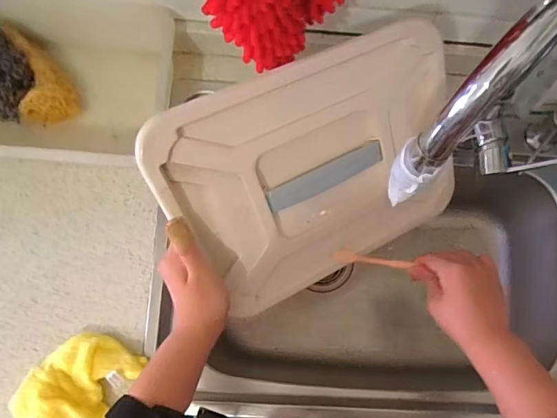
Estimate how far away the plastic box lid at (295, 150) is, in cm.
42.5
